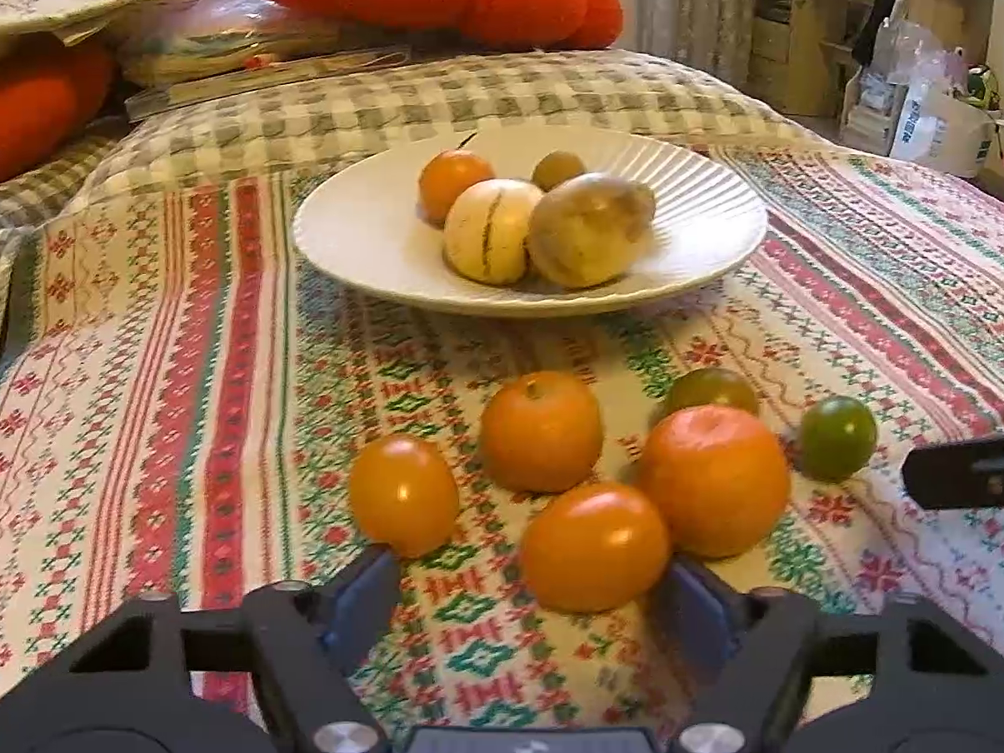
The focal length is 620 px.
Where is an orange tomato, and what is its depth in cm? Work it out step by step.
Location: (597, 546)
Edge pixels: (525, 580), (661, 518)
Apparent size = √((661 - 525)² + (580 - 518)²) = 149 px
Real size ≈ 3.7 cm
Distance = focal length · real size / apparent size = 620 · 3.7 / 149 = 15.4 cm
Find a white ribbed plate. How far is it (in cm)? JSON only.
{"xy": [362, 231], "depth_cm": 27.2}
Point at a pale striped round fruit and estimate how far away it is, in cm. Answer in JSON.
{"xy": [487, 227], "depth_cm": 25.2}
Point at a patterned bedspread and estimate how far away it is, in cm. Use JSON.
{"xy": [181, 404], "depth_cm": 22.8}
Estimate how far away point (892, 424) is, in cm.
21.0
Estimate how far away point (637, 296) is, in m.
0.20
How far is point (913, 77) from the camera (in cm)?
133.3
